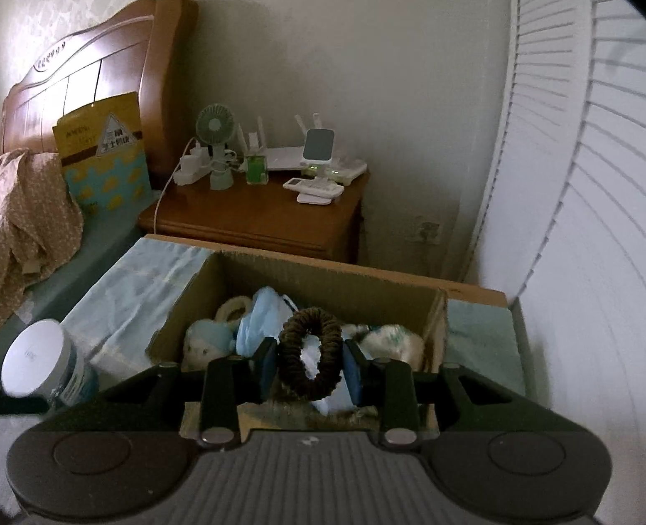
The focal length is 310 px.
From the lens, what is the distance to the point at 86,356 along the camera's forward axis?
27.1 centimetres

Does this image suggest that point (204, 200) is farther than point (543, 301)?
Yes

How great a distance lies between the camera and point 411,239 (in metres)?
0.95

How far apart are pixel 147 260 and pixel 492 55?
2.802 ft

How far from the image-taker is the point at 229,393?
2.81 inches

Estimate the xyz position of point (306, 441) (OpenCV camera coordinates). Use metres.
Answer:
(-0.003, 0.036, 0.054)

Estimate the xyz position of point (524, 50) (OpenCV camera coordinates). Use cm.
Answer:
(41.9, -44.1, 42.1)

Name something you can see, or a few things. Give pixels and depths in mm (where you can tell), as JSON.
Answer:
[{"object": "dark brown scrunchie", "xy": [310, 355]}, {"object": "open cardboard box", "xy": [321, 276], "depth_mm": 287}, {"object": "wooden nightstand", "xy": [259, 214], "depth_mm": 625}]

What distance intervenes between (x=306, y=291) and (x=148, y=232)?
0.54 metres

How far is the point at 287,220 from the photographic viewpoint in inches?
23.86

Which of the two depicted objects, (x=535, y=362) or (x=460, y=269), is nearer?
(x=535, y=362)

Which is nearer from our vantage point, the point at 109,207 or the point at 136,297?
the point at 136,297

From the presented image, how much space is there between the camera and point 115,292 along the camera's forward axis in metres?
0.36

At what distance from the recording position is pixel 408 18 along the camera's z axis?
22.25 inches

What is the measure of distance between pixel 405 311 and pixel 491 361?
0.11 meters

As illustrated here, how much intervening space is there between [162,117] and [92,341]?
641 mm

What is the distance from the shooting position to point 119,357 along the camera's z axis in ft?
0.91

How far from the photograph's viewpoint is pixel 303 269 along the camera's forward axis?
0.29 m
